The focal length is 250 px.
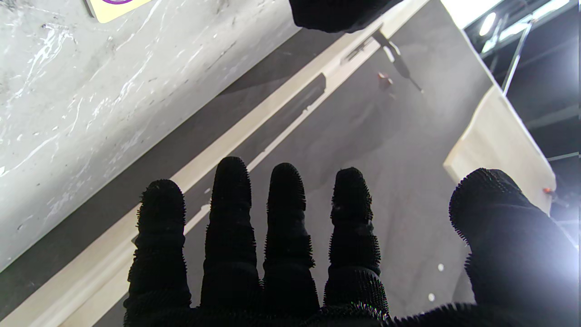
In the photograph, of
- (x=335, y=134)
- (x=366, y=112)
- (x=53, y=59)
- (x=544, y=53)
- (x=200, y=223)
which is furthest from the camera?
(x=544, y=53)

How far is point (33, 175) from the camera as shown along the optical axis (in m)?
0.26

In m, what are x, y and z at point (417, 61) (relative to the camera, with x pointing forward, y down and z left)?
(0.843, -0.359, -0.446)

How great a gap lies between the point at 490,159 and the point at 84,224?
1198 millimetres

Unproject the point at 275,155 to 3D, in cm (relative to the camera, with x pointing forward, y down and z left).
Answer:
(59.8, -2.6, 2.6)

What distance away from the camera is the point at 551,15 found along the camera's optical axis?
2.83 metres

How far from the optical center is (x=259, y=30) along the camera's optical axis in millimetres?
453

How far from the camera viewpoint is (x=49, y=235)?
0.39 meters

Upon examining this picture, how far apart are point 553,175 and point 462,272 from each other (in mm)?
751

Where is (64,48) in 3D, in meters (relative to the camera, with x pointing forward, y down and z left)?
(0.177, -0.085, 0.161)

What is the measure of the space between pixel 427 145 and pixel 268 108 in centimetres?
53.2

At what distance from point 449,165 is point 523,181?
1.380 feet

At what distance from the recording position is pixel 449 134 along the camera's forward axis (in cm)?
83.8

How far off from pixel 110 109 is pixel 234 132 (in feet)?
0.98

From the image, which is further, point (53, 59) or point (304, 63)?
point (304, 63)

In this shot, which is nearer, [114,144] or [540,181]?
[114,144]

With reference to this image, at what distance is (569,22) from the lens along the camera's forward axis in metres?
2.73

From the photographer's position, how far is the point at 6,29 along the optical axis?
139mm

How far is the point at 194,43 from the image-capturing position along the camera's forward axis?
310 millimetres

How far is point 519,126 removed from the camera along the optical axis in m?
1.01

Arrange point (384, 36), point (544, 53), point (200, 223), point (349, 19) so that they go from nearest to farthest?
point (349, 19) < point (200, 223) < point (384, 36) < point (544, 53)

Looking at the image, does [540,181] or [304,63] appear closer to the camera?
[304,63]

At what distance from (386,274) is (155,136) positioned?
24.92 inches
